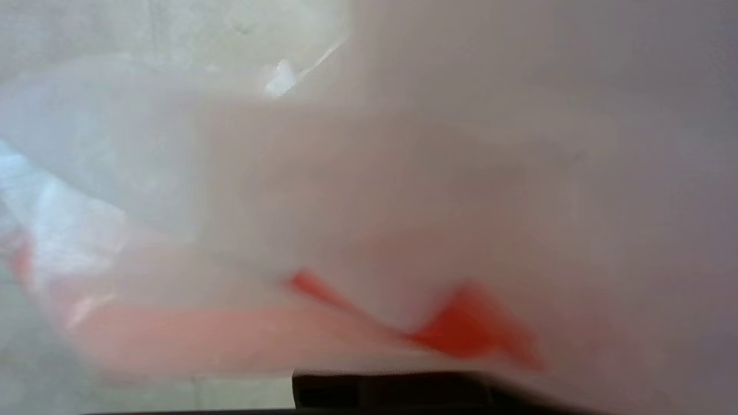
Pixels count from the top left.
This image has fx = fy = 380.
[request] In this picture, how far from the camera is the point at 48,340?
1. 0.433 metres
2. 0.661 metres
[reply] 1
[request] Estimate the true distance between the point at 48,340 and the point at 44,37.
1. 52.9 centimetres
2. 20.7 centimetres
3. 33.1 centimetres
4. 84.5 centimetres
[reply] 3
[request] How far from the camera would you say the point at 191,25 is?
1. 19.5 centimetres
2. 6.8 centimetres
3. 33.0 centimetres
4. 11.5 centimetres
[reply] 3
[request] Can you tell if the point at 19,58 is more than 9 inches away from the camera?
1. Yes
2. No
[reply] 1
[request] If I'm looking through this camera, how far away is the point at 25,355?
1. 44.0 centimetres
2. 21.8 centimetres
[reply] 1
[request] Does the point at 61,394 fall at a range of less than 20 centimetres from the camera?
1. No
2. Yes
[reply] 1
